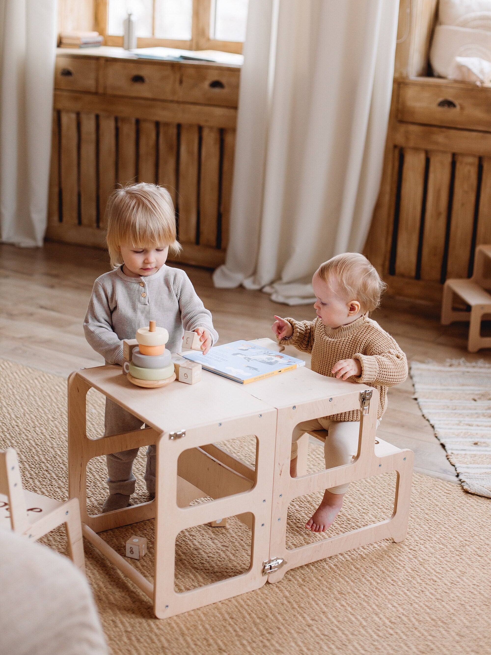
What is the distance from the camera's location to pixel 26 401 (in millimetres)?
2123

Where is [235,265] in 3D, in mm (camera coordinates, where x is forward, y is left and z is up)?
(3311, 45, 276)

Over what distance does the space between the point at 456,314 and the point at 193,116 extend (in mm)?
1477

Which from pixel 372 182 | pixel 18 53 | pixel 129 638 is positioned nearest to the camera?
pixel 129 638

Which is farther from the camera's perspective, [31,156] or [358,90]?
[31,156]

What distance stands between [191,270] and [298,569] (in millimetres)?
2232

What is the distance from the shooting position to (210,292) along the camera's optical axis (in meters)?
3.18

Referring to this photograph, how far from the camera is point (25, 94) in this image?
12.0ft

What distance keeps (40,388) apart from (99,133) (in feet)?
6.10

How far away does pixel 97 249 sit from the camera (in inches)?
151

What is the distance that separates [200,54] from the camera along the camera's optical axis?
11.3ft

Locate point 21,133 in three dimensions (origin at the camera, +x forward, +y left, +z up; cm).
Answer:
(371, 112, 98)

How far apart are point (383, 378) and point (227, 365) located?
0.30 meters

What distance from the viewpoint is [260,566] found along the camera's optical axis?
1365 mm

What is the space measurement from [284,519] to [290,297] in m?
1.80

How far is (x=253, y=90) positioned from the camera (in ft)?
10.0

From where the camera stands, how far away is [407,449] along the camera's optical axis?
4.93 ft

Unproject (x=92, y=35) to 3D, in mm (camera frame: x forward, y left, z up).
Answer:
(3680, 764, 1454)

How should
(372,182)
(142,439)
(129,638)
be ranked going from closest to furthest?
(129,638) → (142,439) → (372,182)

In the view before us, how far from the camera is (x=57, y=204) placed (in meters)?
3.92

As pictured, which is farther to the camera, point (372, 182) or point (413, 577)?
point (372, 182)

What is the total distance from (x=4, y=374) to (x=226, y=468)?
1.11 meters

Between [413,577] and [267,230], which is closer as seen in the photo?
[413,577]
